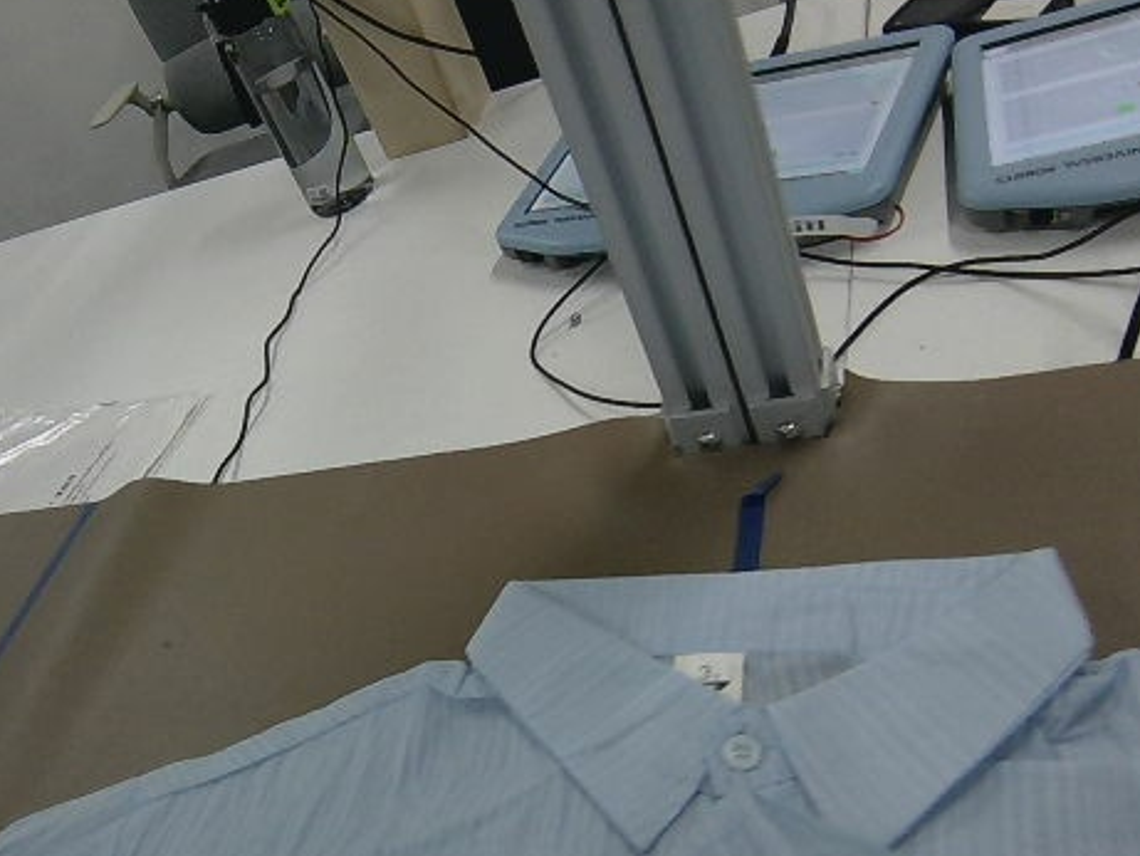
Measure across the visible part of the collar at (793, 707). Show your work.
Actual size ≈ 17.7 cm
Edges: (519, 724), (1055, 691)
Apparent size = √((1055 - 519)² + (724 - 691)²) = 537 px
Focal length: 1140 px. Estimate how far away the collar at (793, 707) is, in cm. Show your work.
Distance = focal length × actual size / apparent size = 1140 × 17.7 / 537 = 37.6 cm
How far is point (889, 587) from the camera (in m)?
0.404
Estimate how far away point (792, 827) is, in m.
0.354
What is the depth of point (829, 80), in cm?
83.8
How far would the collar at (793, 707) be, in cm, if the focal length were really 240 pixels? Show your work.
Distance = focal length × actual size / apparent size = 240 × 17.7 / 537 = 7.9 cm
